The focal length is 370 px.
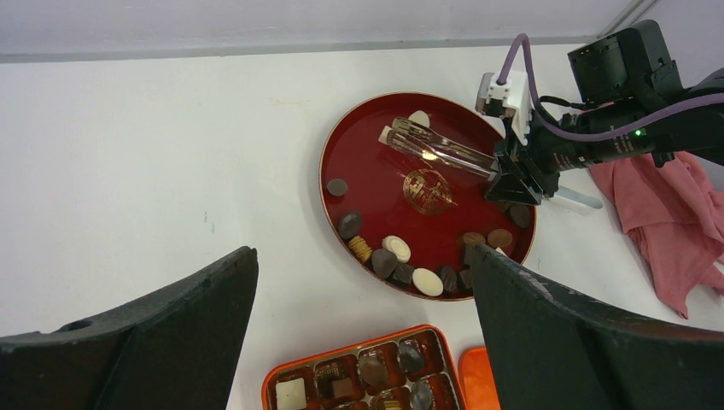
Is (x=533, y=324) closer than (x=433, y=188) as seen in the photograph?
Yes

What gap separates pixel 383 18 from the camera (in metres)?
0.585

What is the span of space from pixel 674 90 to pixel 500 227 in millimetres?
242

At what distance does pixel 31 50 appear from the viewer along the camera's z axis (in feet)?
1.518

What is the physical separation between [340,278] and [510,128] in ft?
0.834

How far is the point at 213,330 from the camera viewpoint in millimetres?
104

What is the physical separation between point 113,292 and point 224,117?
240mm

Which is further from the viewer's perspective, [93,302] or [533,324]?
[93,302]

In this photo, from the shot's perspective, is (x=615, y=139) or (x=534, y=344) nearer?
(x=534, y=344)

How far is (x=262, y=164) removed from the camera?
1.519 ft

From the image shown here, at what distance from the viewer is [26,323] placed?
34.0 centimetres

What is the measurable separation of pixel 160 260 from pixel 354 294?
0.213 metres

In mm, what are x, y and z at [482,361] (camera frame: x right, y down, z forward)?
(134, 181, 428)

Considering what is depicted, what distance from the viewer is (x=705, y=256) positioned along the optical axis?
20.82 inches

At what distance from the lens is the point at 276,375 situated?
33.7cm

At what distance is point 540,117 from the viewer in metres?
0.404

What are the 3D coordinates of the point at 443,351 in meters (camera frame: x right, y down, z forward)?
(0.077, 0.147, 0.373)
